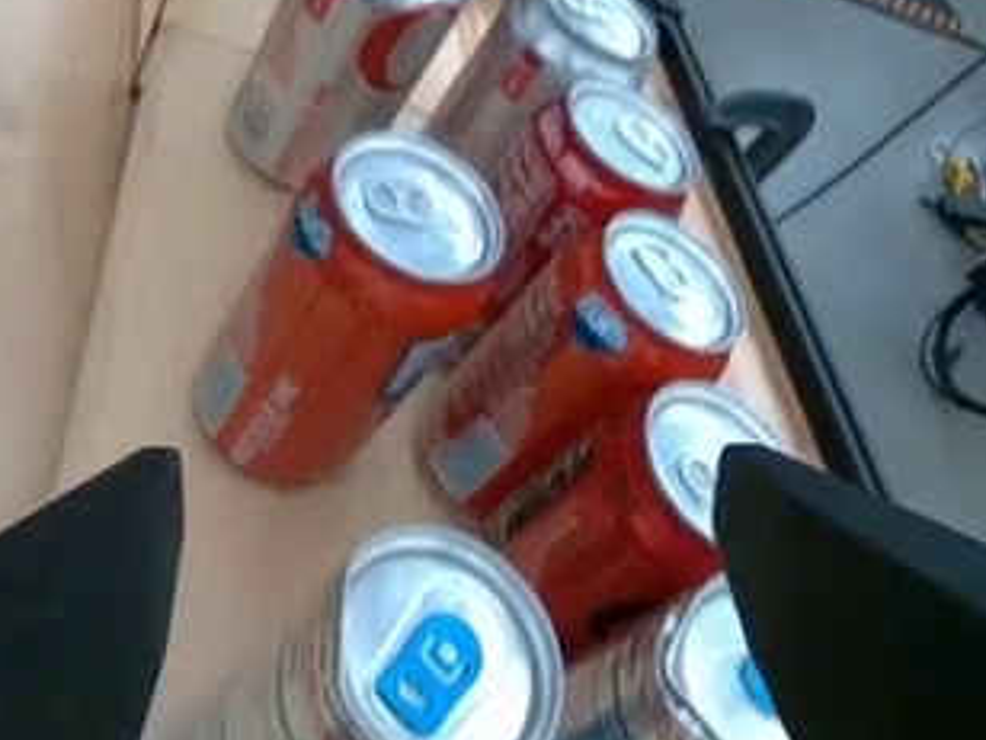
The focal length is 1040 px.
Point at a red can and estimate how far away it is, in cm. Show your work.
Position in the image: (366, 293)
Endpoints: (262, 265), (436, 361)
Span in the image = sqrt((436 - 262)^2 + (361 - 265)^2) = 199 px
Actual span ≈ 5.9 cm
Distance = focal length * actual span / span in the image = 1040 * 5.9 / 199 = 30.8 cm
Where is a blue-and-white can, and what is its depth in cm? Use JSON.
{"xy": [388, 725], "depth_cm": 19.0}
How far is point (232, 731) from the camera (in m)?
0.229
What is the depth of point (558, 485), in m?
0.309
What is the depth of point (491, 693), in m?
0.202
